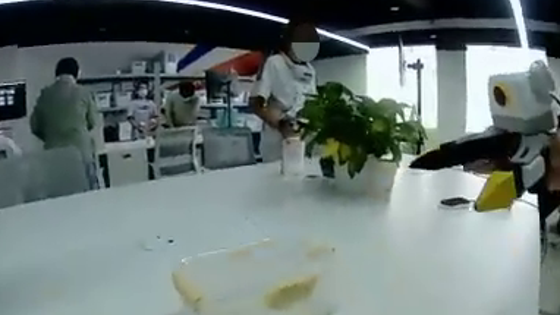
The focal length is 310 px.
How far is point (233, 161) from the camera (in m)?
3.133
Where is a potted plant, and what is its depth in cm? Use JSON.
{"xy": [361, 134], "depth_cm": 81.0}
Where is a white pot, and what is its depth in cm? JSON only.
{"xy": [374, 180], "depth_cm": 84.8}
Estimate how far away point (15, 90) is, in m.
2.244
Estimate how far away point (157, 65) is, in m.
5.416
